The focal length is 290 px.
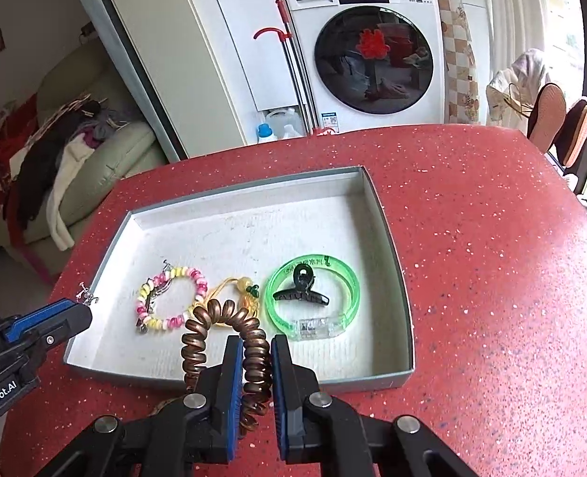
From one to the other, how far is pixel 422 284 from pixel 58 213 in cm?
113.0

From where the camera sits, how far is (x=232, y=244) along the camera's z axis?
0.290 m

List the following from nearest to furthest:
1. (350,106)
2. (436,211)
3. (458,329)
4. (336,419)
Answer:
(336,419) → (458,329) → (436,211) → (350,106)

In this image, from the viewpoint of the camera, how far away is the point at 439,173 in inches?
12.43

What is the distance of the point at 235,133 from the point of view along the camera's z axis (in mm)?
1019

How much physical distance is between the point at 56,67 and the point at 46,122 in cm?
56.6

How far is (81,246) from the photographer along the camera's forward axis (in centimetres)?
37.4

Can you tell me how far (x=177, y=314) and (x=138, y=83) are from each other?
1013 millimetres

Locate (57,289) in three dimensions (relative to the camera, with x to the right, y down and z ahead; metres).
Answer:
(-0.339, 0.066, 0.313)

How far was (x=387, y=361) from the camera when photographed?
0.596 ft

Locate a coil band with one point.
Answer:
(213, 319)

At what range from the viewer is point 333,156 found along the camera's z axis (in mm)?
379

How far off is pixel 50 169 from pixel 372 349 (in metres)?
1.220

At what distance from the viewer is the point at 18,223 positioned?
0.794 meters

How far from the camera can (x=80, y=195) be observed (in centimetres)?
79.4

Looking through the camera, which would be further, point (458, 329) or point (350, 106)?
point (350, 106)

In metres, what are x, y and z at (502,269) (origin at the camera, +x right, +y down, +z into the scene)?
(0.193, 0.021, 0.213)

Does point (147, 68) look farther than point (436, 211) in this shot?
Yes
